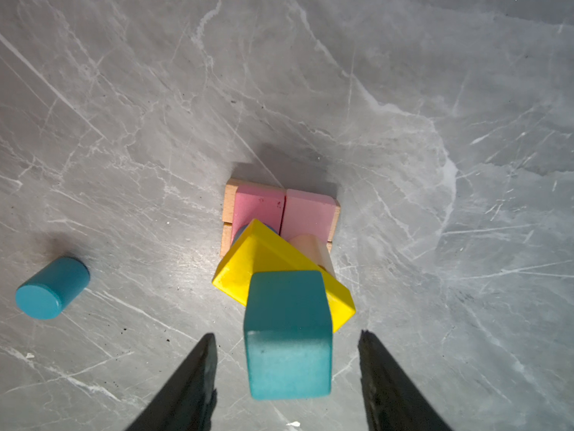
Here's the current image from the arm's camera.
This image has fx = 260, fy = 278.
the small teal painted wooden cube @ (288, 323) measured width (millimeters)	29
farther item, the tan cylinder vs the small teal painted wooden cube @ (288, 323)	tan cylinder
